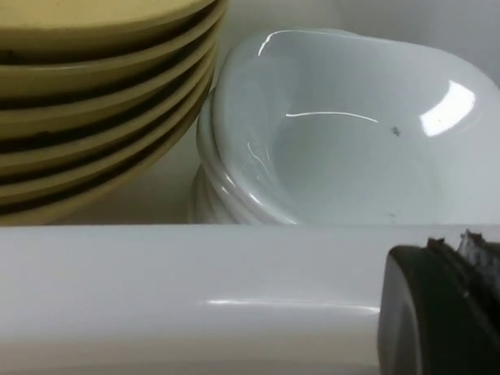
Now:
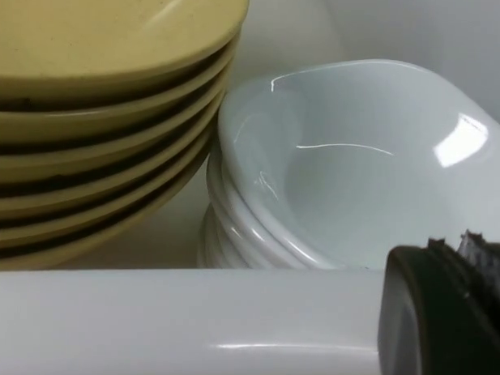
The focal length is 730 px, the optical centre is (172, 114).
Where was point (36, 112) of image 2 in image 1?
[21, 65]
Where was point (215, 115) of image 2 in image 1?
[206, 73]
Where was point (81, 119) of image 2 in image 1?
[68, 73]
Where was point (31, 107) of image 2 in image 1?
[16, 60]
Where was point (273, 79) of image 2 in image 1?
[264, 43]
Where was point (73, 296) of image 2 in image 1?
[60, 251]
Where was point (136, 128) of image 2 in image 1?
[126, 84]
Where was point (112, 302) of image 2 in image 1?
[100, 258]
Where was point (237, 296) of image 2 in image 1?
[228, 251]
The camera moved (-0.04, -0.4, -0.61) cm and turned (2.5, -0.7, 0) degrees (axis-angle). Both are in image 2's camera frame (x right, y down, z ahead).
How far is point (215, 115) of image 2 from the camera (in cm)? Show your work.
Same point in image 1: (206, 73)
Lens distortion: small
With the camera's turn undone = (206, 73) rotated by (-2.5, 0.7, 0) degrees = (215, 105)
Disparity in y = 105 - 115 = -10 px
Pixels from centre = 105 - 114 = -9 px
Depth = (focal length * move down - pixels from centre * move ahead) / disparity = (730 * (-0.4) - (-9) * (-0.61)) / (-10) = (-292 - 5.49) / (-10) = -297.49 / (-10) = 29.7 cm
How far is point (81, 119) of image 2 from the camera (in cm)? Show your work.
Same point in image 1: (68, 73)
Lens distortion: small
With the camera's turn undone = (68, 73) rotated by (-2.5, 0.7, 0) degrees = (77, 105)
Disparity in y = 105 - 119 = -14 px
Pixels from centre = 105 - 114 = -9 px
Depth = (focal length * move down - pixels from centre * move ahead) / disparity = (730 * (-0.4) - (-9) * (-0.61)) / (-14) = (-292 - 5.49) / (-14) = -297.49 / (-14) = 21.2 cm
